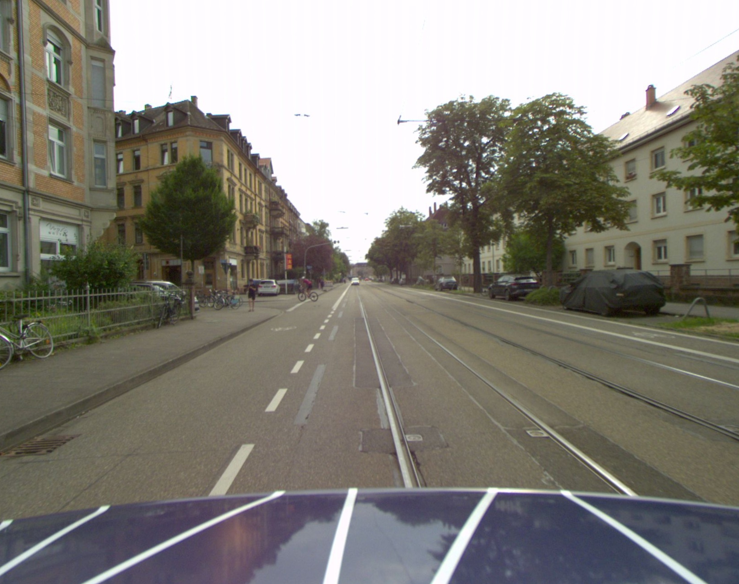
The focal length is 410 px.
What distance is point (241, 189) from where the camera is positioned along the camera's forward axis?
44014mm

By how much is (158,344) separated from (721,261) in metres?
27.6

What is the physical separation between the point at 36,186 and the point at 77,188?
2387mm

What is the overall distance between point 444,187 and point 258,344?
22279mm

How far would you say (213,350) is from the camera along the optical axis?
10295 mm

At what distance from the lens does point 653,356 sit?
842 cm

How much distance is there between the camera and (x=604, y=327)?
1307 centimetres

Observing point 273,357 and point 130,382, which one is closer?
point 130,382

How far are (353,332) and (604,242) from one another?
28875 millimetres

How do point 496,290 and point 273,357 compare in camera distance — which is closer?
point 273,357

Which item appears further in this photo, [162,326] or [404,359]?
[162,326]

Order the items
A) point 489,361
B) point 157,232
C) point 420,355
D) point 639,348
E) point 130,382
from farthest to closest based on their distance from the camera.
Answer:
point 157,232 > point 639,348 > point 420,355 > point 489,361 > point 130,382

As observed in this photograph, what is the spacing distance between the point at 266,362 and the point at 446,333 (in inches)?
219

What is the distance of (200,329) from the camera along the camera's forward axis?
13431 mm

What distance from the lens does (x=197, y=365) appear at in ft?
29.1

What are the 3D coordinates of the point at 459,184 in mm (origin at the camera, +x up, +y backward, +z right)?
(8675, -33565, 7288)

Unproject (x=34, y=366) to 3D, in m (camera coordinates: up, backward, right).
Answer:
(-1.39, -7.51, -6.24)

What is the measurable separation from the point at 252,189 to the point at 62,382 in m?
45.4

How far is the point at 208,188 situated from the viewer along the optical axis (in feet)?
77.1

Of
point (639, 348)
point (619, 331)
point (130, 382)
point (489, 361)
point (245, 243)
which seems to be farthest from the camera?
point (245, 243)

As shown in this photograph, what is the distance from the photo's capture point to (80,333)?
9.28 m

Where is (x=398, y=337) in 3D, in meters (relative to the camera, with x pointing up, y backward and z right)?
(-1.22, -11.40, 0.79)

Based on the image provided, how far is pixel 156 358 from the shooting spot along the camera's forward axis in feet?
28.5
